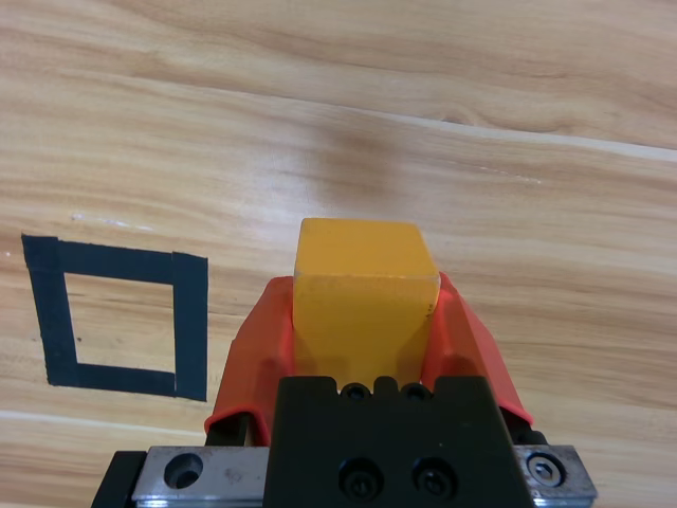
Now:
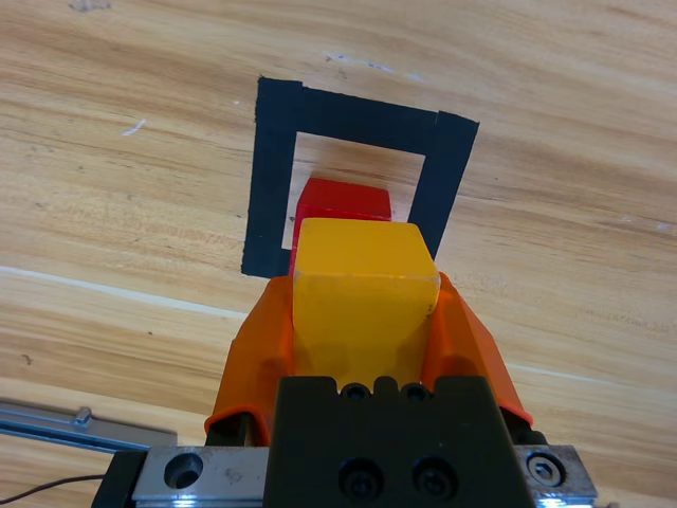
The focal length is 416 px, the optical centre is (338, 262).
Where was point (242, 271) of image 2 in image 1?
[50, 383]
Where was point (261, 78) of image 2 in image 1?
[23, 236]
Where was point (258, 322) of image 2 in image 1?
on the gripper
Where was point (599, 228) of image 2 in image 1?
hidden
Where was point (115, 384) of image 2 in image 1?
out of view
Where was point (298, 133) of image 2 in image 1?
[65, 274]
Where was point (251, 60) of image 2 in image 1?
[11, 223]
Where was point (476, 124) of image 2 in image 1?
[206, 259]
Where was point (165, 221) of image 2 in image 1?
out of view
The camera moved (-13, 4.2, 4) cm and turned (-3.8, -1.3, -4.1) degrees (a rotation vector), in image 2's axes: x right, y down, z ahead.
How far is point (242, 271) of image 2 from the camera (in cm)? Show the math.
Same point in image 1: (50, 383)
Lens distortion: small
With the camera's turn undone = (50, 383) rotated by (3.8, 1.3, 4.1) degrees = (61, 332)
Parallax in x = 61 - 242 = -181 px
Pixels from centre = 61 - 338 = -277 px
Depth = (focal length × move right - pixels from centre × move ahead) / parallax = (416 × (-13) - (-277) × 4) / (-181) = (-5408 - (-1108)) / (-181) = -4300 / (-181) = 23.8 cm
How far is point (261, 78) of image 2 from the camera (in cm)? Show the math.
Same point in image 1: (23, 236)
Lens distortion: small
With the camera's turn undone = (23, 236) rotated by (3.8, 1.3, 4.1) degrees = (39, 187)
Parallax in x = 39 - 261 = -222 px
Pixels from centre = 39 - 338 = -299 px
Depth = (focal length × move right - pixels from centre × move ahead) / parallax = (416 × (-13) - (-299) × 4) / (-222) = (-5408 - (-1196)) / (-222) = -4212 / (-222) = 19.0 cm
